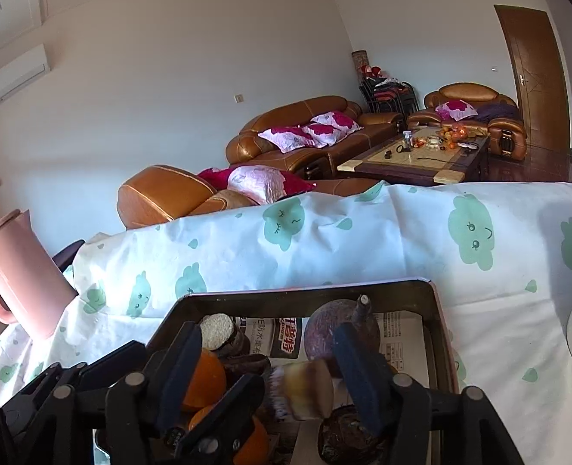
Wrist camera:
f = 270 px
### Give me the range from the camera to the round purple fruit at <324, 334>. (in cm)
14.3 cm or so.

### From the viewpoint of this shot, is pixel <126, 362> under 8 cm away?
No.

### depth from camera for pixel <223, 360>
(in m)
Around 0.157 m.

